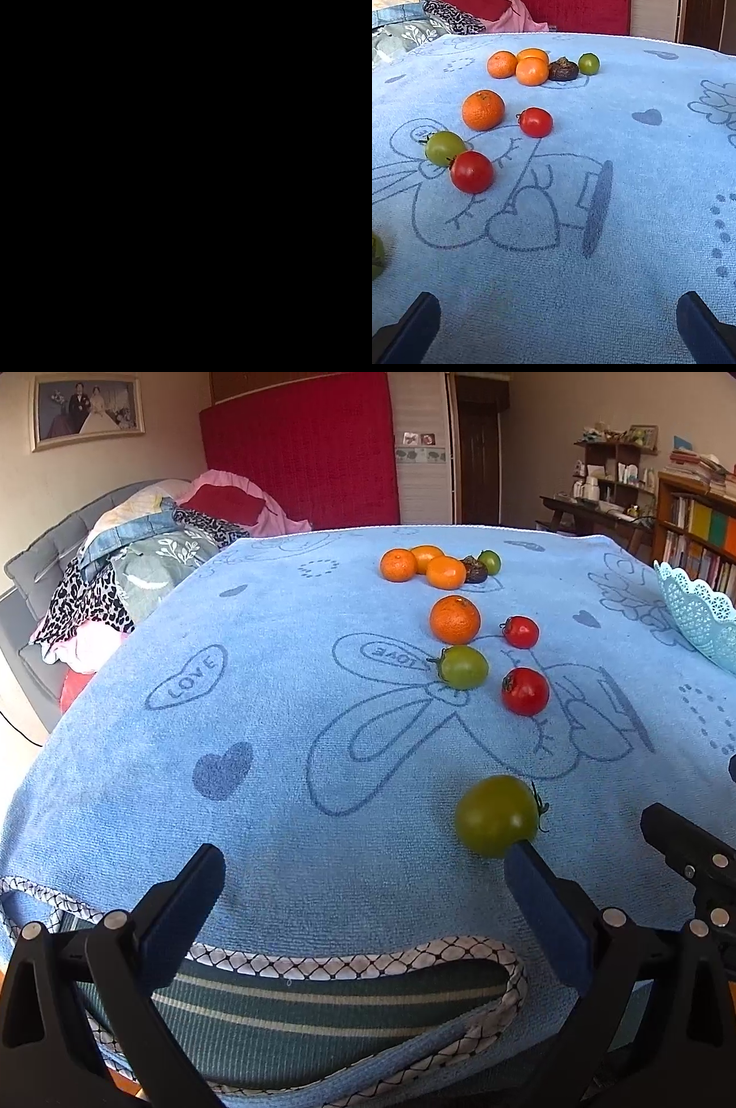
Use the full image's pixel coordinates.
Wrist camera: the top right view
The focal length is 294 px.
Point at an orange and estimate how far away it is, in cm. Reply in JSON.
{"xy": [483, 109], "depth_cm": 23.7}
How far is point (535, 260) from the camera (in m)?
0.156
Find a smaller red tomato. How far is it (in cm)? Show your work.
Pixel: (536, 121)
Opposite edges: (521, 130), (551, 115)
Size in pixels = sqrt((551 - 521)^2 + (130 - 115)^2) = 34 px
True size: about 2.8 cm
Depth = focal length * true size / size in pixels = 294 * 2.8 / 34 = 24.2 cm
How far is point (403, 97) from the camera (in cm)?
32.1
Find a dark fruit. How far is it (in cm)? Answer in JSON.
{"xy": [563, 70], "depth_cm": 32.4}
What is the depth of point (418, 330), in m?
0.088
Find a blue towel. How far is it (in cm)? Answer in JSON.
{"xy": [630, 282], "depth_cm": 14.4}
